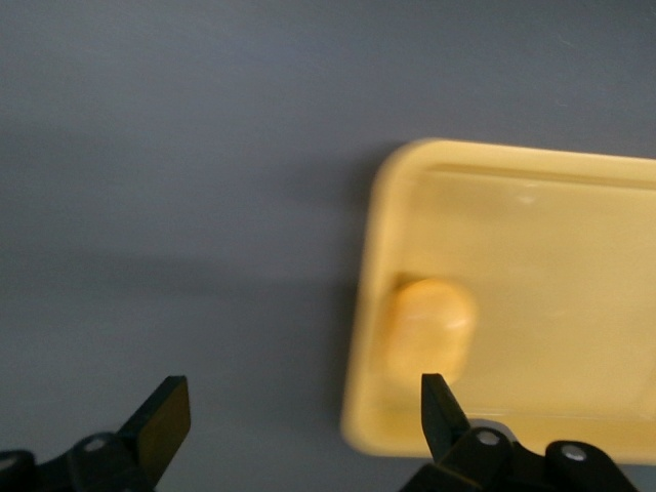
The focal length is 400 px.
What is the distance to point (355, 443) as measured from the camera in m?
0.38

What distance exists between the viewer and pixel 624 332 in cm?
34.2

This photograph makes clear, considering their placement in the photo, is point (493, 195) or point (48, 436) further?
point (48, 436)

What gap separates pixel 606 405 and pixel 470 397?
0.433 feet

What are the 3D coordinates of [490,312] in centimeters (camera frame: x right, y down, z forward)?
(13.2, 5.1, 32.8)

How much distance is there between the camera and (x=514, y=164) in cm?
25.9

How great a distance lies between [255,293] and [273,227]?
2.28 inches

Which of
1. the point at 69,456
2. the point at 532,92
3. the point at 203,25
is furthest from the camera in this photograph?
the point at 532,92

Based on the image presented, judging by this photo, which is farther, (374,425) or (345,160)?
(374,425)

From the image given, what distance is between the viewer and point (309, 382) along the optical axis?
351mm

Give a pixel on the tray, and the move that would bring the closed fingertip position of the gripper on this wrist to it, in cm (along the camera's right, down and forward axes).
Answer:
[554, 256], offset (18.6, -5.7, 14.8)

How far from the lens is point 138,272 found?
1.000 feet

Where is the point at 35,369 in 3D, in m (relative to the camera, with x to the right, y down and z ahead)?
(-0.251, 0.101, 0.334)

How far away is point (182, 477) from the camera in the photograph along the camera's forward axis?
386 mm

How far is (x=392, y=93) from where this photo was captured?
26.5cm

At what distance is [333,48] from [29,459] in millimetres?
250

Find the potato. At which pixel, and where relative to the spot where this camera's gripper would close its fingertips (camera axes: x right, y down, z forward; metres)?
(431,327), offset (0.080, -0.008, 0.114)

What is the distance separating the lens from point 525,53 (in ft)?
0.85

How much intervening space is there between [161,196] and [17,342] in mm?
182
